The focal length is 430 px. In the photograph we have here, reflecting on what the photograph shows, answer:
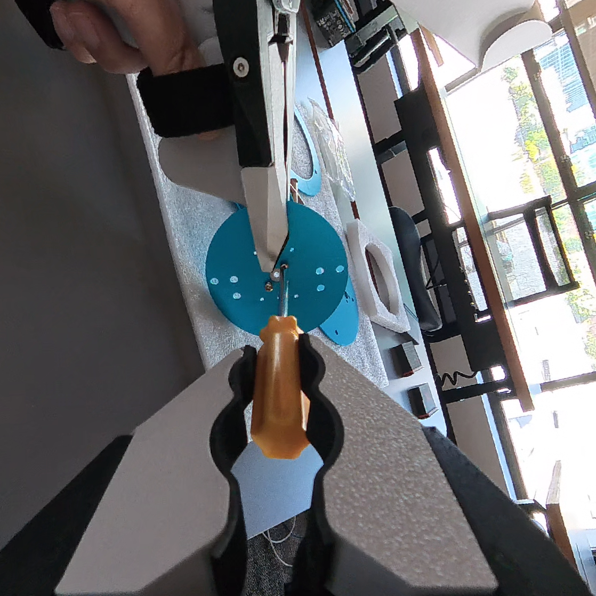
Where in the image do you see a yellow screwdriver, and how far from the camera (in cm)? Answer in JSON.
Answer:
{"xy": [278, 397], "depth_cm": 11.7}

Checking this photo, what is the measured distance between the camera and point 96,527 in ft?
0.215

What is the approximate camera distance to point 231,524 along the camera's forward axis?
0.219 ft

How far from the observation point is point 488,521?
0.226ft

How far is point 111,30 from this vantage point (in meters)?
0.198

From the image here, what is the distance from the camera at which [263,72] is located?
17.4 centimetres

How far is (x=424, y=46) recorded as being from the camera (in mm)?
1512

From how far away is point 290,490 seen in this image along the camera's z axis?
25.2 cm

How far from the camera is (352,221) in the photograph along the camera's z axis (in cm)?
50.7

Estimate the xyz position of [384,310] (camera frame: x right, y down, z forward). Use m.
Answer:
(0.095, 0.020, 0.490)

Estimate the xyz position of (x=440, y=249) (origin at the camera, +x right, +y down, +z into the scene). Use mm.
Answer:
(455, -133, 1455)

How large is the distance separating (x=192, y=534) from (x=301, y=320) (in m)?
0.196
